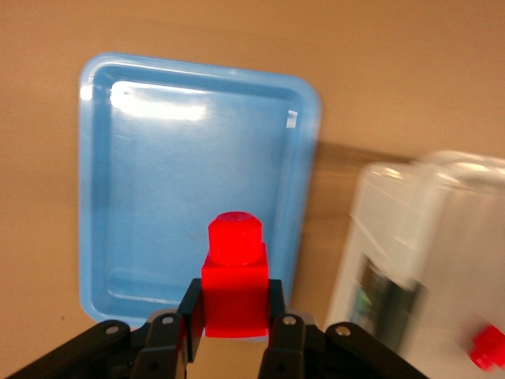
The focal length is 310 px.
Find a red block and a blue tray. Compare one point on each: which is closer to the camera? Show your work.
Red block: at (235, 266), depth ≈ 13.9 cm
Blue tray: at (186, 142), depth ≈ 37.2 cm
Compare the depths: 13.9 < 37.2
Closer: red block
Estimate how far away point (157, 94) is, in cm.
35.8
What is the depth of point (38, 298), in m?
0.42
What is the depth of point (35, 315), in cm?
42.2
